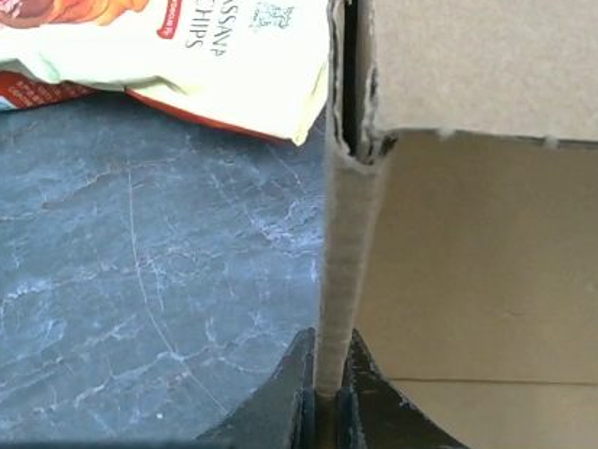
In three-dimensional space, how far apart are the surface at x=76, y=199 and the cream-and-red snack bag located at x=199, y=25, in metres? Roughly 0.125 m
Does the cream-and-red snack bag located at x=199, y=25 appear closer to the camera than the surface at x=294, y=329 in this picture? No
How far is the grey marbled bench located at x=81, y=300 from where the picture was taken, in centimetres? Roughly 26.6 cm
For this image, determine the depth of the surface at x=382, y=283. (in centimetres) Roughly 18.2 cm
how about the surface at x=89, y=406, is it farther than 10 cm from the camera Yes
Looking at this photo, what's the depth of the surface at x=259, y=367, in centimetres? Roughly 24.3 cm
